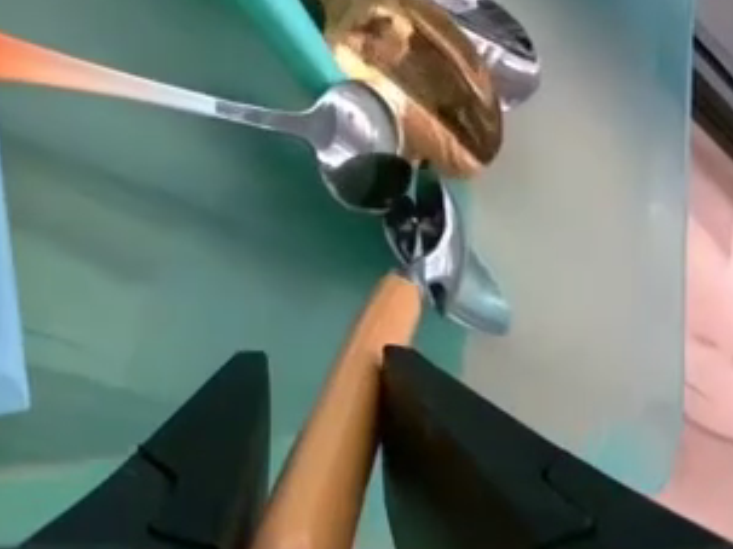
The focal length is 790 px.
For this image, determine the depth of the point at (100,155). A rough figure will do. Approximately 16 cm.
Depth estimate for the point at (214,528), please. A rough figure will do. 6 cm or so.
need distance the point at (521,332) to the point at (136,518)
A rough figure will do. Around 21 cm.
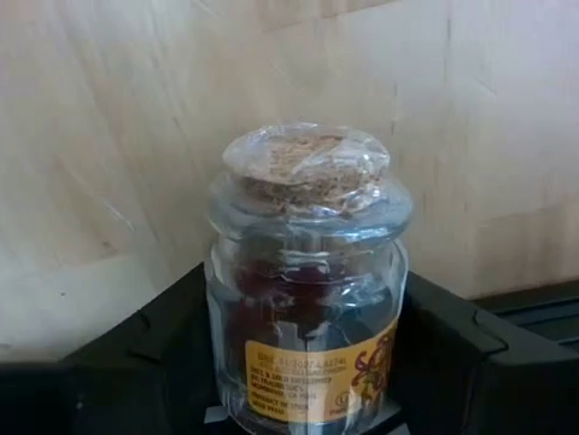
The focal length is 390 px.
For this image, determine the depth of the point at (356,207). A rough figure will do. Approximately 7 cm.
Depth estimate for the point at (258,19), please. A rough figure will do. 8 cm or so.
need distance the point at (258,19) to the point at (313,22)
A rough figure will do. Around 1 cm.
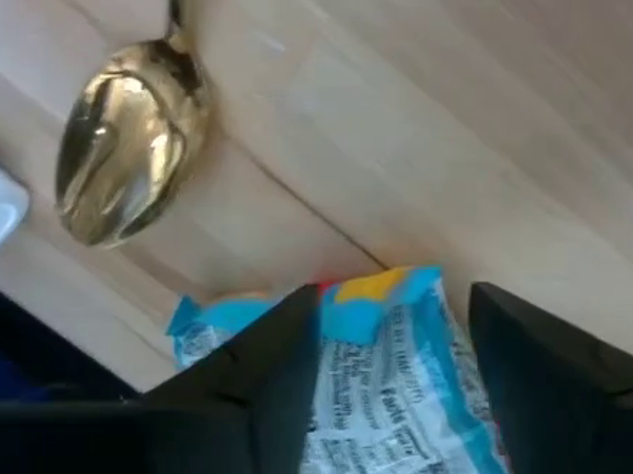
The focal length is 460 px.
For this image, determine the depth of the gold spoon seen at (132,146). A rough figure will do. Approximately 13 cm.
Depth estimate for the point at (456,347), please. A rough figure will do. 11 cm or so.
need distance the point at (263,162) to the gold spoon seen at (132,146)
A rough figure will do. Around 4 cm.
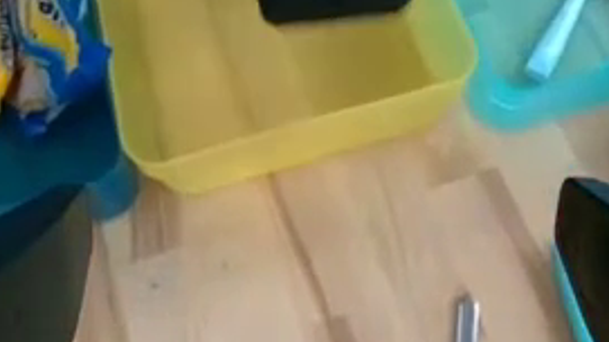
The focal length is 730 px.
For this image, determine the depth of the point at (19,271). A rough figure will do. Approximately 8 cm.
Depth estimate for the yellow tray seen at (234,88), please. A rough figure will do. 44 cm or so.
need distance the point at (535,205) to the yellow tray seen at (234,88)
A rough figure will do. Around 18 cm.
